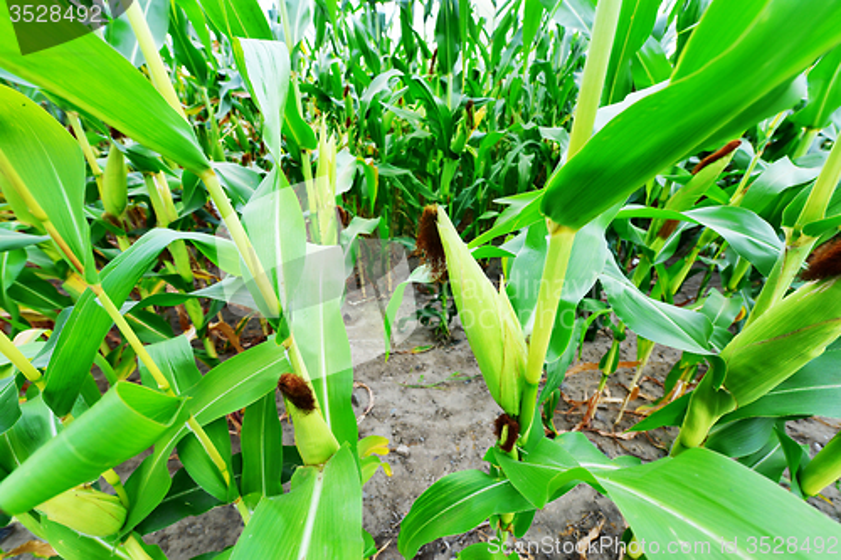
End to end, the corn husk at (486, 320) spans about two hundred thirty-six millimetres.
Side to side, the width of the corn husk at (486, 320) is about fifty-seven millimetres.
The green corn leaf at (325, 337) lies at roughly four hundred ninety-three millimetres from the camera.
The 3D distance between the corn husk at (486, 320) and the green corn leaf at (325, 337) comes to two hundred four millimetres.
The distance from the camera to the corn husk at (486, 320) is four hundred twenty-five millimetres.
